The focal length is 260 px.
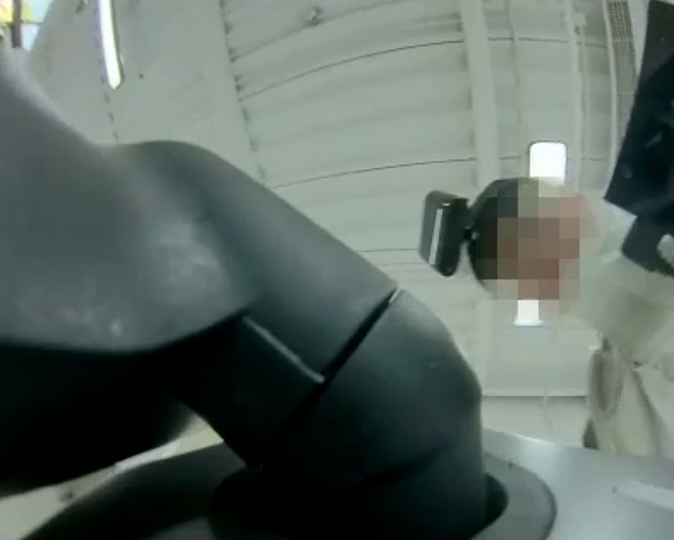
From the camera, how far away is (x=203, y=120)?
74.53 inches

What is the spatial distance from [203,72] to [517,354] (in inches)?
128.19

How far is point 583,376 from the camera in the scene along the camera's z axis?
159.0 centimetres

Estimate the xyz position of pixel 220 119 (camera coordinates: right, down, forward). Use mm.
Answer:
(-852, -1086, 1694)

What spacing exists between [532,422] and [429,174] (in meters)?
2.274

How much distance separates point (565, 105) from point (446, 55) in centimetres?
72.4

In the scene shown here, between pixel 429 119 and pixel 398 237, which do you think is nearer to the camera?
pixel 429 119

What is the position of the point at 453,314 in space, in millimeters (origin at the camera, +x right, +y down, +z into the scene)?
(920, 348, 1895)

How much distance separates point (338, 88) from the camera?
4.772 ft

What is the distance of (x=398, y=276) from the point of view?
193.3cm

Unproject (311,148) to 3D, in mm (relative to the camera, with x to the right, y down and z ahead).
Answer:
(-187, -836, 1716)

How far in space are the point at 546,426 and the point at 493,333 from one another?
3.412 feet

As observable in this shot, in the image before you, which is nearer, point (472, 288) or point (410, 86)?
point (410, 86)

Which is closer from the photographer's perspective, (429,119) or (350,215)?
(429,119)

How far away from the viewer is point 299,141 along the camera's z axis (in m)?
1.722

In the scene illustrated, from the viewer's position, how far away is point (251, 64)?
5.121 feet

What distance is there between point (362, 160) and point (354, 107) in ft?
1.108

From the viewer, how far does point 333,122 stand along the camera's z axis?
5.177ft

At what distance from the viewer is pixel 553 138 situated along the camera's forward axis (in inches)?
43.68

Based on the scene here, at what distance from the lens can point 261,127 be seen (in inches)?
69.82

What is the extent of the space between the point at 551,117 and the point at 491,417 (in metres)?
2.445
